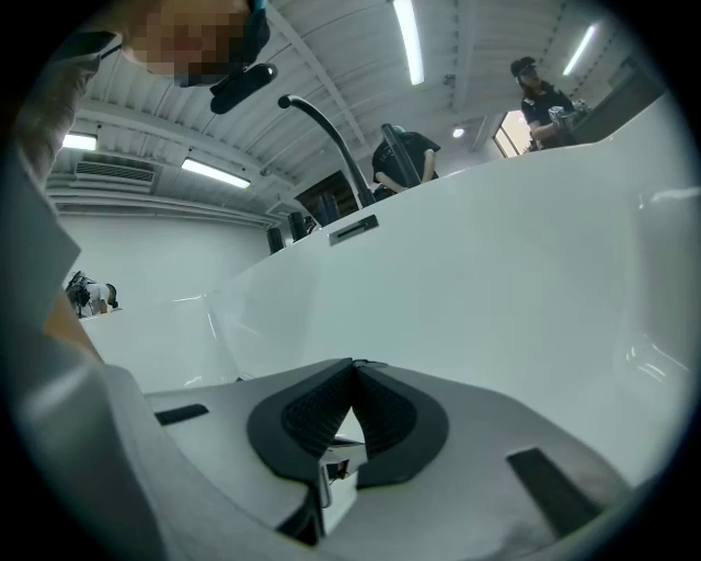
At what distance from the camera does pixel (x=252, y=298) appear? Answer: It's 46.7 centimetres away.
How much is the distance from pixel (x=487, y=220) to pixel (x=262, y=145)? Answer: It's about 315.1 centimetres.
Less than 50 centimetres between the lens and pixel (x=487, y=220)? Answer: yes
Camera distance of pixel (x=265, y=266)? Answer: It's 43.7 centimetres away.
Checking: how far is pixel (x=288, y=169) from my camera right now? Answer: Close to 282.6 centimetres.
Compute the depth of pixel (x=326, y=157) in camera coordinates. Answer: Looks like 280.6 centimetres.
